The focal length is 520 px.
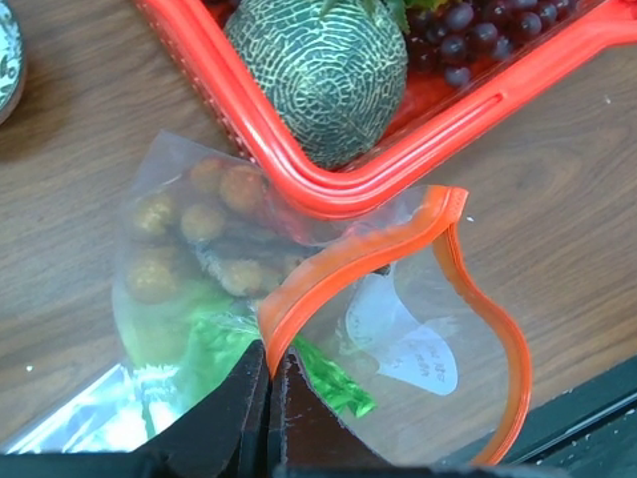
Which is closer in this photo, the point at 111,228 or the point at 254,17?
the point at 254,17

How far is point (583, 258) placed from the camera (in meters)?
0.437

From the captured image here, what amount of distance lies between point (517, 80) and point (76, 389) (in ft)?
1.126

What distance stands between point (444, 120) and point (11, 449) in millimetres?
365

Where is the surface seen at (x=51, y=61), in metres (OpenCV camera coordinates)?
(-0.198, -0.131, 0.383)

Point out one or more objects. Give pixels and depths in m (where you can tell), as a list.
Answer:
- orange zipper (362, 257)
- brown nuts (204, 229)
- tabletop (615, 211): 0.446 m
- zip-top bag (428, 358)
- clear bag (402, 345)

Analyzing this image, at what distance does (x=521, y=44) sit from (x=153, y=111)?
0.275m

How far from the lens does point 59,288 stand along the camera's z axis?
36.6cm

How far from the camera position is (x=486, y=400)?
1.347ft

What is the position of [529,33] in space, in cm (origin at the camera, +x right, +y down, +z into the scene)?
(15.0, -14.5, 37.8)

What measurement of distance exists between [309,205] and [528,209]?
1.075 ft

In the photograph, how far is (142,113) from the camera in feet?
1.278

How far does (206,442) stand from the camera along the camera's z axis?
0.077m

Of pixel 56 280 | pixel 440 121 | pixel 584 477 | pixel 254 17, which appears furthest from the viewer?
pixel 584 477

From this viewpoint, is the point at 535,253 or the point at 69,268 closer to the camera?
the point at 69,268

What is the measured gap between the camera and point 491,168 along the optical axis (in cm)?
43.2

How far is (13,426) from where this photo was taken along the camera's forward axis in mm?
351

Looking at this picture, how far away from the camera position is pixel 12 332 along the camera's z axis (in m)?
0.358
